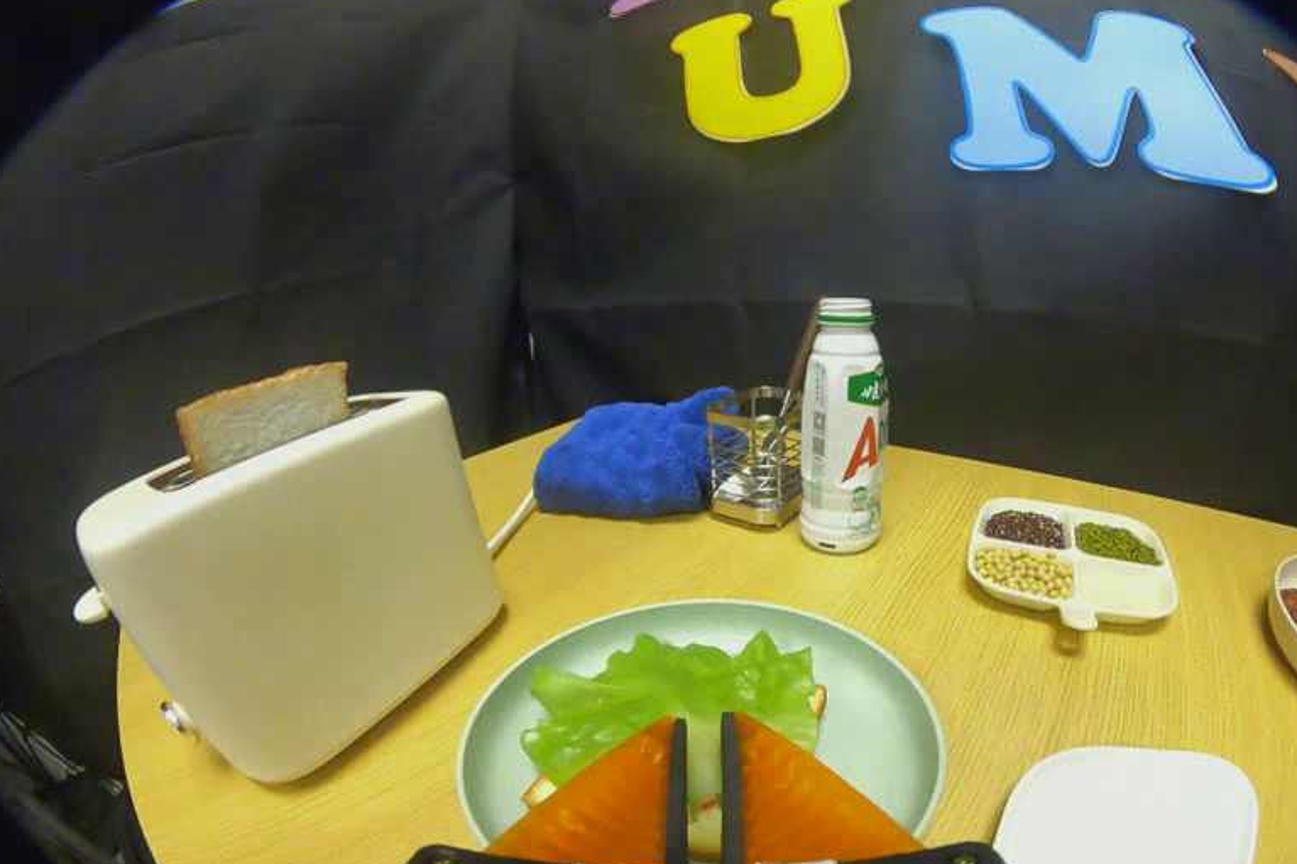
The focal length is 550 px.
> A person facing the same way as the camera: which side of the white toaster is the bottle at (841, 421) on for them, right or left?
right
> Of the two sideways gaps around the white toaster, is the gap to the left border the smaller one?
yes
> Would the NumPy slice img[:, :img.shape[1] // 2] include the part of the divided dish at (1074, 562)?
no
> In photo terms, if a rope tied to the plate at (881, 719) is pulled rightwards, does the plate at (881, 719) move toward the centre or away from the centre?
away from the centre
> Would a gripper starting at the right edge of the image have less or more risk of hitting the divided dish at (1074, 562) than one at the left edge?
more
